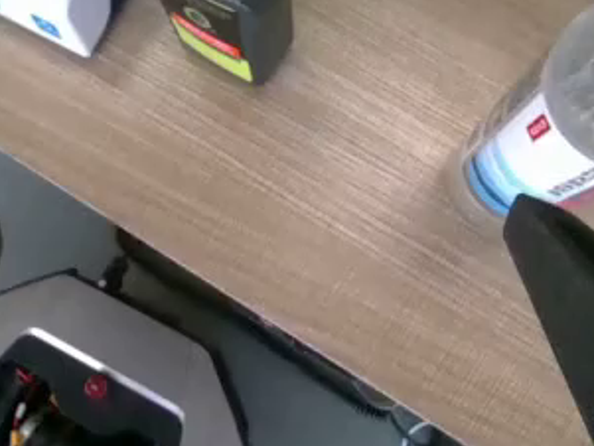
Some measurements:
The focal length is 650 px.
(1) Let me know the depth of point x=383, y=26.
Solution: About 36.1 cm.
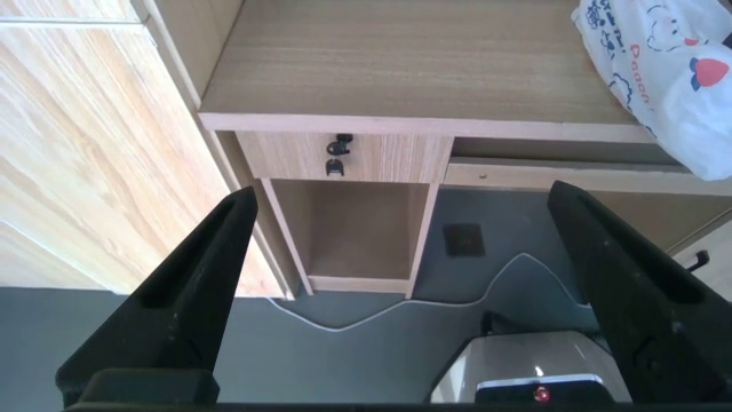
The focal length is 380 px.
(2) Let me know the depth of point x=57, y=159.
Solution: About 56.6 cm.
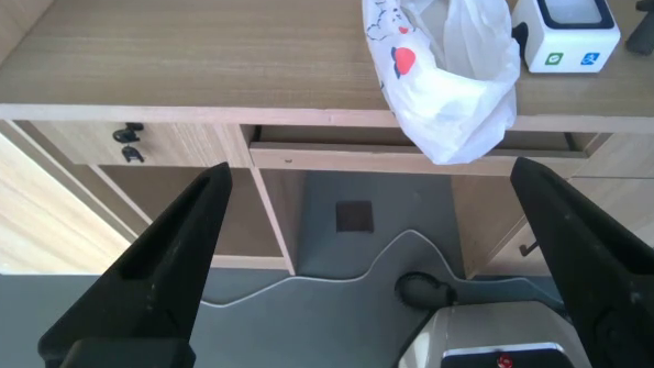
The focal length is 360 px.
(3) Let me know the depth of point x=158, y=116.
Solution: About 47.5 cm.
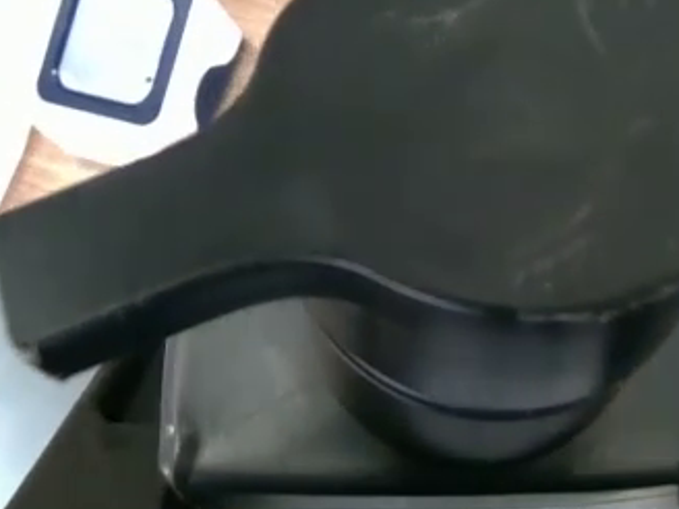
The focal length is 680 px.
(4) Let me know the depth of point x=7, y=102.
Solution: About 42.6 cm.
